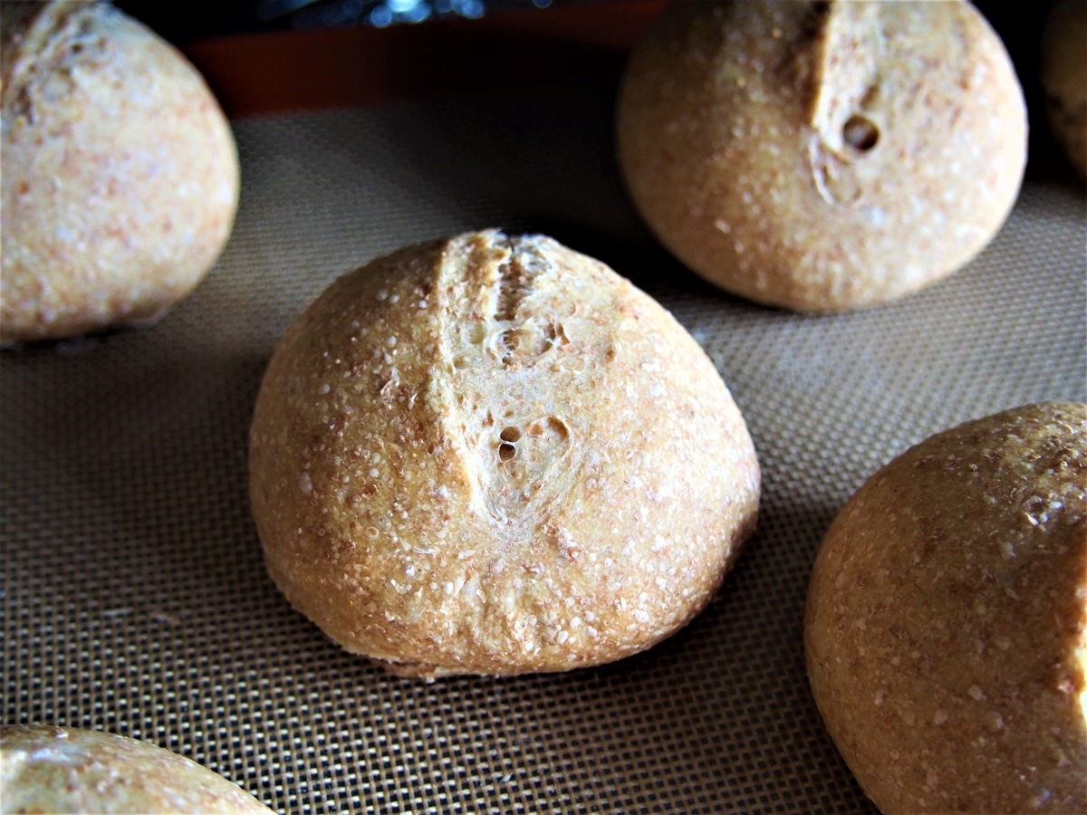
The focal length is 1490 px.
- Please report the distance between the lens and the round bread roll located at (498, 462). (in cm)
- Estimated at 24.7 centimeters.
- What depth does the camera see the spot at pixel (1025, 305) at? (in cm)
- Around 32.4 centimeters.
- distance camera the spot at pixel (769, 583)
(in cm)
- Looks like 28.5 centimeters.
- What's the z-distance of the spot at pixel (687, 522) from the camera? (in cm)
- Somewhere near 25.5 centimeters.
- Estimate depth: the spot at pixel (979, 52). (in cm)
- I'd say 29.8 centimeters.
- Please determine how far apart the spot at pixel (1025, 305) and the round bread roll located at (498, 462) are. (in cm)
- Roughly 13.9 centimeters.
